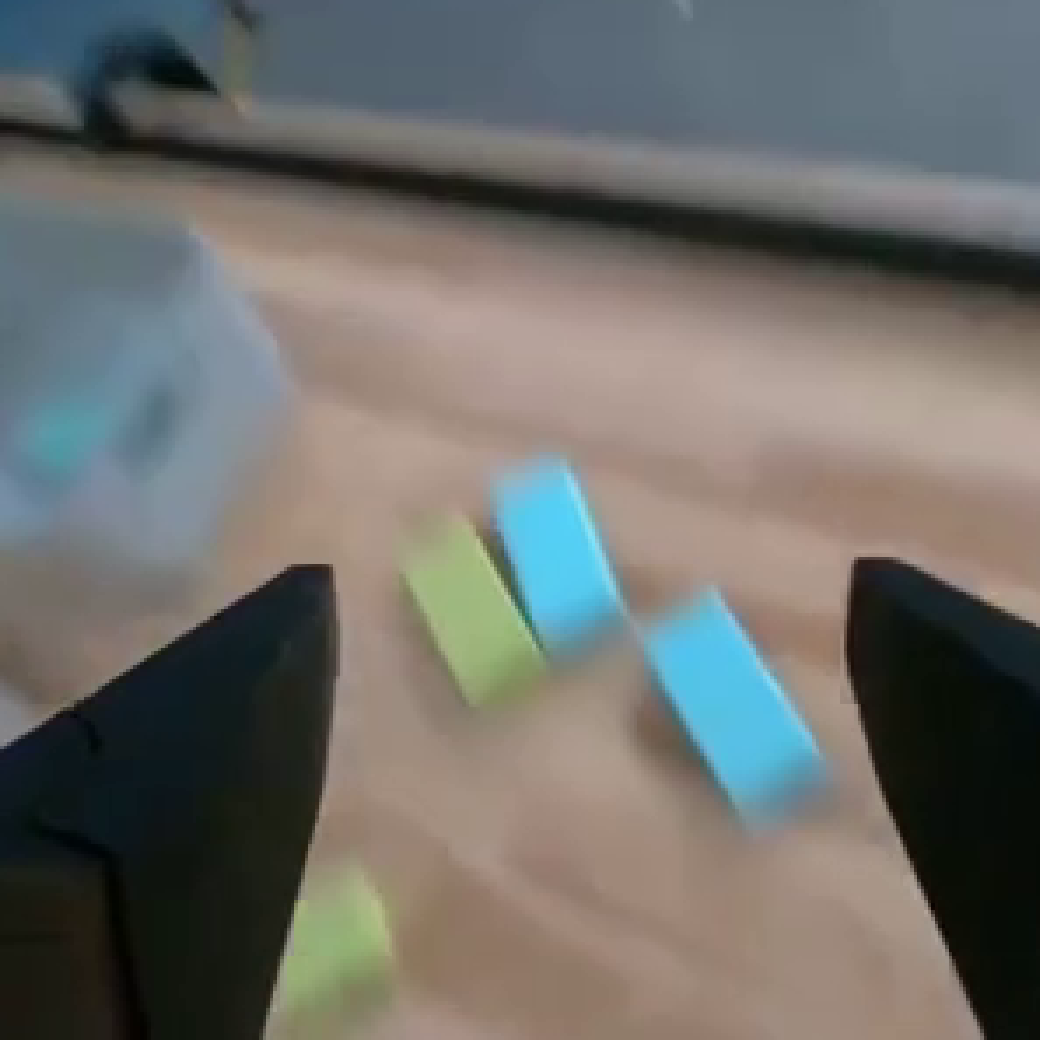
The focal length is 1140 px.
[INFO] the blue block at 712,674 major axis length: 0.065 m
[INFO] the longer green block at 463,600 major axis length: 0.062 m
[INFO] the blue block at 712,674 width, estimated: 0.030 m
